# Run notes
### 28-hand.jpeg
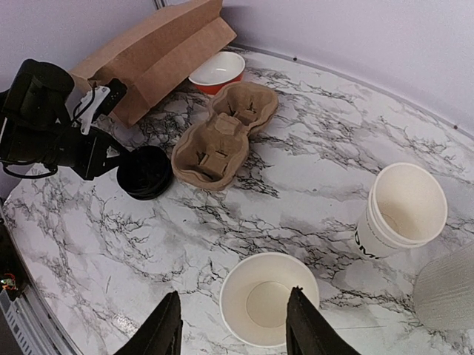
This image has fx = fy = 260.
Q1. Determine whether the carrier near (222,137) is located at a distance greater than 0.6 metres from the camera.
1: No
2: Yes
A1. 1

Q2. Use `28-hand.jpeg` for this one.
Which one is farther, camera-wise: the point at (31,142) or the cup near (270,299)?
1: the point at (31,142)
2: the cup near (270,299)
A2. 2

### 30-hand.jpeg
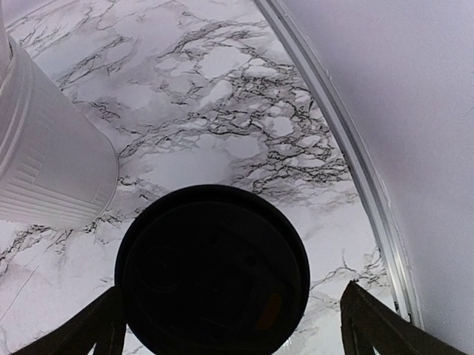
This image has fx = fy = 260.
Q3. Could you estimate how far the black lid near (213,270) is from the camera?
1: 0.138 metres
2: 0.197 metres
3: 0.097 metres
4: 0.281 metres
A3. 3

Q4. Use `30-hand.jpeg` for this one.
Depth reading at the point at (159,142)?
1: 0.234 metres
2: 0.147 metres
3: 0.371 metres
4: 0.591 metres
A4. 1

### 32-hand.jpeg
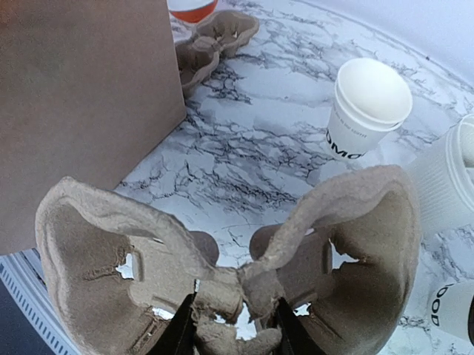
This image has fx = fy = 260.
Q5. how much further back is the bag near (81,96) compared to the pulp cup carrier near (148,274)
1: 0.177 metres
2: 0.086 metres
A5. 2

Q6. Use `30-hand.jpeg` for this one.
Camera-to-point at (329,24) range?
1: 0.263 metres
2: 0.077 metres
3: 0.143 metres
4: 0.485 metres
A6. 1

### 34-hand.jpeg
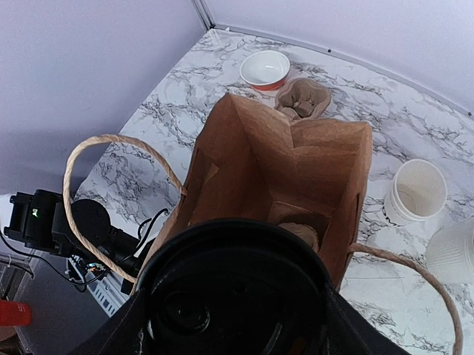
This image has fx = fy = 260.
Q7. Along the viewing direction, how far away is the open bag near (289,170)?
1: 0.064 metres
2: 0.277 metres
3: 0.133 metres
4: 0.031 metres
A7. 2

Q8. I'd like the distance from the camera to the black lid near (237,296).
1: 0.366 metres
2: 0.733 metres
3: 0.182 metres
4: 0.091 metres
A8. 4

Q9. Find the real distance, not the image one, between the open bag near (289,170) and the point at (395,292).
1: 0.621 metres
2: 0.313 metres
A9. 2

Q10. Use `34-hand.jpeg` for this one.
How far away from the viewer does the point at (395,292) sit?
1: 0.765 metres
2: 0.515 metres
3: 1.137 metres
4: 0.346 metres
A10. 4

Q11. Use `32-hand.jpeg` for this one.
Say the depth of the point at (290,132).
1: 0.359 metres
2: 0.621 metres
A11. 1

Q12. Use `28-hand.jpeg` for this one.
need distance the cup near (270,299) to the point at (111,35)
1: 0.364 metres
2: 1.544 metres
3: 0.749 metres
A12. 3

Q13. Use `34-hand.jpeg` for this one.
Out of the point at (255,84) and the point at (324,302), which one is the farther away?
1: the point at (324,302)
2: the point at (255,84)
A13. 2

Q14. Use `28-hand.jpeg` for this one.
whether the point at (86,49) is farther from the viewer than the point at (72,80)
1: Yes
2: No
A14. 1

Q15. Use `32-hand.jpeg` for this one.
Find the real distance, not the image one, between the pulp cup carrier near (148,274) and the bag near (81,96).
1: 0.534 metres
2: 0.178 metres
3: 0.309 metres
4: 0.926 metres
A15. 2

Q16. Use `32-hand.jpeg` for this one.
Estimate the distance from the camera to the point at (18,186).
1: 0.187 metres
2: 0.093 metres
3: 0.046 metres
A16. 1

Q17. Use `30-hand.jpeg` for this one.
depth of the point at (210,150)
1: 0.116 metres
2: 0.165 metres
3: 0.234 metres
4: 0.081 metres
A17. 3

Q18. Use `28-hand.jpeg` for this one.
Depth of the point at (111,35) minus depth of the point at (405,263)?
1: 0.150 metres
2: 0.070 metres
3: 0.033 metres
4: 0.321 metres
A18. 4

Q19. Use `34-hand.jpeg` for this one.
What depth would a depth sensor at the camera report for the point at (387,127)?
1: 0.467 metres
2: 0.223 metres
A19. 1

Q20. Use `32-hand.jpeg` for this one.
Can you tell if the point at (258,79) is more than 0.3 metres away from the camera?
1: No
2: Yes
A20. 2

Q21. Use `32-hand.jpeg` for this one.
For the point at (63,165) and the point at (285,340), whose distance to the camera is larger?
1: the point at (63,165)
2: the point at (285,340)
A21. 1

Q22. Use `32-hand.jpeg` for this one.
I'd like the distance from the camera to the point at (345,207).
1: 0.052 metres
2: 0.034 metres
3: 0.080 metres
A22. 3

